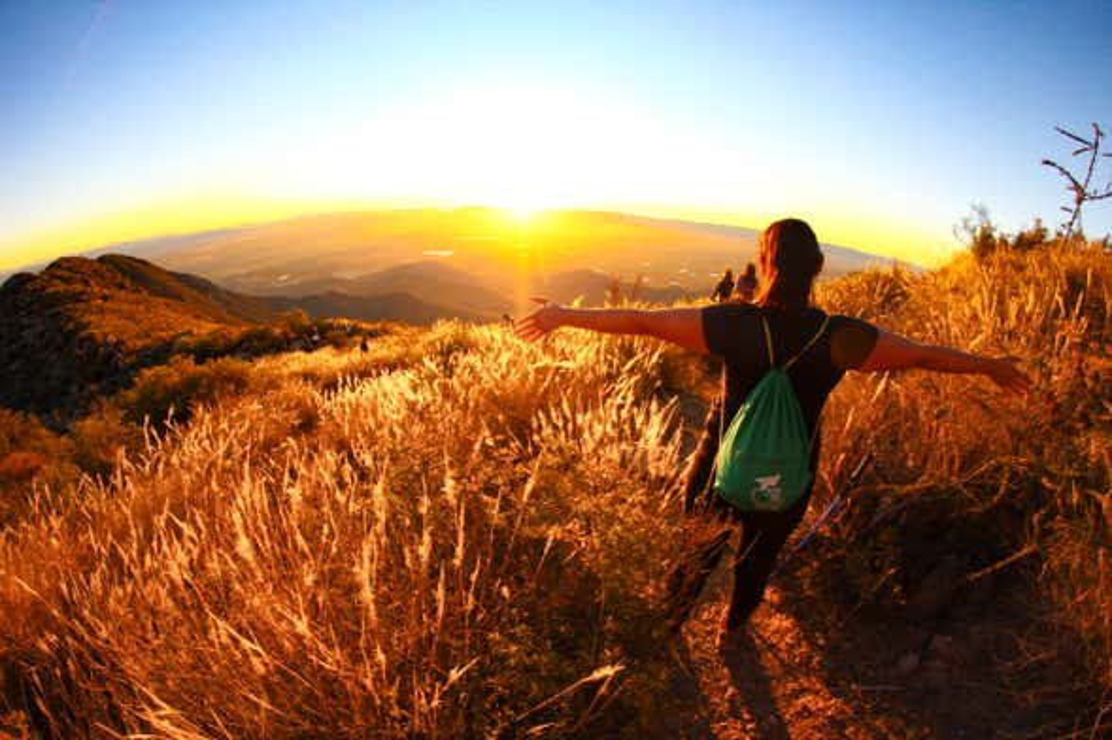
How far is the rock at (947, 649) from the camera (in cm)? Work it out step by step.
Edge pixels: (926, 649), (964, 649)
Real size ≈ 18.7 cm
Size in the image = 964 − 926 = 38 px
Focal length ≈ 540 px
Depth = focal length × real size ÷ size in the image = 540 × 18.7 ÷ 38 = 265.7 cm
